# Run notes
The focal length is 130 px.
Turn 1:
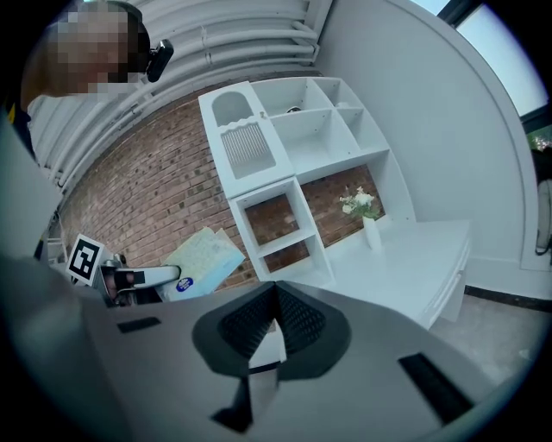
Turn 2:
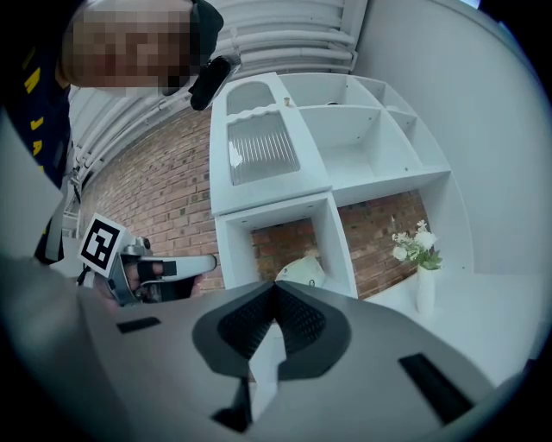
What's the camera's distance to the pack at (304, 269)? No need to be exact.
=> 33 cm
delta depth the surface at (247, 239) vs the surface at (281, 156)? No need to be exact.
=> 14 cm
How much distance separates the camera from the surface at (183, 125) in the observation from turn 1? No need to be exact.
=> 81 cm
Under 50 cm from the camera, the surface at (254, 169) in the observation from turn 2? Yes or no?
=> Yes
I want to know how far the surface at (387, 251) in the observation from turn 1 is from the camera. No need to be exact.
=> 54 cm
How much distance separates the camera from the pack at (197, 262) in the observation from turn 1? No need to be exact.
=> 19 cm
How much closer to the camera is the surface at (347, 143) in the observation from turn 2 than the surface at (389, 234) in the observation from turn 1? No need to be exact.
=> 9 cm
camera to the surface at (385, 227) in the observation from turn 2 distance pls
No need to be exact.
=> 57 cm
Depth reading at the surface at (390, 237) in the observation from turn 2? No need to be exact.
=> 56 cm
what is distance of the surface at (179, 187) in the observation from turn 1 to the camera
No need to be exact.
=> 78 cm
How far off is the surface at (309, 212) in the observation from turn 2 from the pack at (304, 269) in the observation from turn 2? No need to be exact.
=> 19 cm
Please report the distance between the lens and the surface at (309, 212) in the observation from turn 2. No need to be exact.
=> 43 cm
